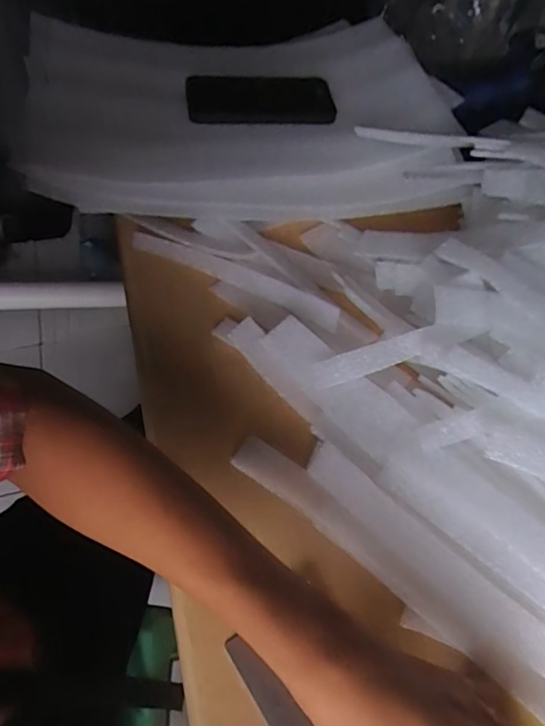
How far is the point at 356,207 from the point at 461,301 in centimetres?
18.4

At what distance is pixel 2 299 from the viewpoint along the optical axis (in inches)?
51.37

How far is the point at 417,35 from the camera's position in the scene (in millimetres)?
1112

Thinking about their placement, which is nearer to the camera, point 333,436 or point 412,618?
point 412,618

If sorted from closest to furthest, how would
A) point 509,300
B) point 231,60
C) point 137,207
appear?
point 509,300 → point 137,207 → point 231,60

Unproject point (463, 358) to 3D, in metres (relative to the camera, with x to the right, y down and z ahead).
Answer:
(0.126, -0.003, 0.345)

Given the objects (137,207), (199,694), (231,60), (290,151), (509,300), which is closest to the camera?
(199,694)

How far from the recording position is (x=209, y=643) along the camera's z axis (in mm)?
319

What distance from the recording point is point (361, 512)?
1.150 ft

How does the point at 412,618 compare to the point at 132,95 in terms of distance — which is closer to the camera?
the point at 412,618

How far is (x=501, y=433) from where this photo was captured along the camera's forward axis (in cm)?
32.2

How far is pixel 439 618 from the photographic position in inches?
12.62

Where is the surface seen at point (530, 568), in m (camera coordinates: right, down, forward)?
(0.155, 0.123, 0.308)

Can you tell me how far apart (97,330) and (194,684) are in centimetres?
119.1

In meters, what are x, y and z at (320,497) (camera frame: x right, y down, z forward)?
(0.034, 0.095, 0.363)

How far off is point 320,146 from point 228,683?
474mm

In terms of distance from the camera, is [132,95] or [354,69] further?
[354,69]

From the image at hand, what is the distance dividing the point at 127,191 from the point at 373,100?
0.279 meters

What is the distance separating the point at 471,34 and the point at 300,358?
3.648 ft

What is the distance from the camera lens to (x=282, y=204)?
501 millimetres

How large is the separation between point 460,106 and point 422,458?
0.404m

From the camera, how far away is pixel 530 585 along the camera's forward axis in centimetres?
30.8

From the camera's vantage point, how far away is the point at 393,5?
1.188m
